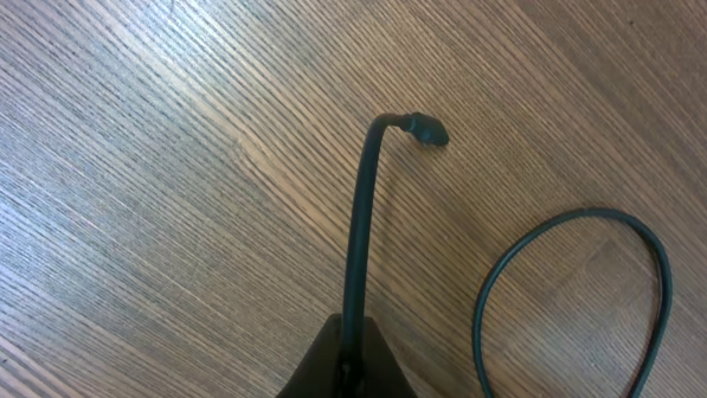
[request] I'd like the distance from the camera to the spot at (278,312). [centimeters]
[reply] 17.6 cm
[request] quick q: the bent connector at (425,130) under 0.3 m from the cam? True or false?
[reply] true
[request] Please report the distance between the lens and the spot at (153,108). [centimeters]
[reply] 15.7 cm
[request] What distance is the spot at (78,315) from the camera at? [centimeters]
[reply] 16.4 cm
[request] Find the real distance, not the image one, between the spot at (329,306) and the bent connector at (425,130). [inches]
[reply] 3.6 in
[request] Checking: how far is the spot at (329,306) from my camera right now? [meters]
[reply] 0.179 m
